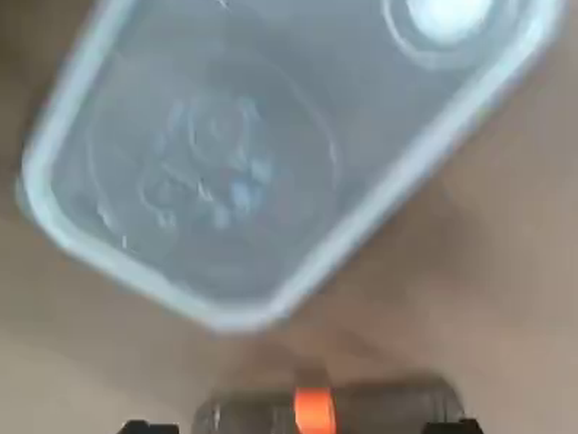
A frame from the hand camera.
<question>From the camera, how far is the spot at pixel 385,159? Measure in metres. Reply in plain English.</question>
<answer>In this image, the depth of the spot at pixel 385,159 is roughly 0.199 metres.</answer>
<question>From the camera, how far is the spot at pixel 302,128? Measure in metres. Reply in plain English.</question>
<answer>In this image, the depth of the spot at pixel 302,128 is roughly 0.197 metres.</answer>
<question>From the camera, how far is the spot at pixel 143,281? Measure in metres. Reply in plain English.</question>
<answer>In this image, the depth of the spot at pixel 143,281 is roughly 0.235 metres.</answer>
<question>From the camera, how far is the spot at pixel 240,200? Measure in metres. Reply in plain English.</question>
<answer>In this image, the depth of the spot at pixel 240,200 is roughly 0.214 metres.</answer>
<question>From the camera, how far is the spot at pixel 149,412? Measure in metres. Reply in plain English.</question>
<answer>In this image, the depth of the spot at pixel 149,412 is roughly 0.281 metres.</answer>
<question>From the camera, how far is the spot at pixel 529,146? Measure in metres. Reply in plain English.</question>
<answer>In this image, the depth of the spot at pixel 529,146 is roughly 0.191 metres.</answer>
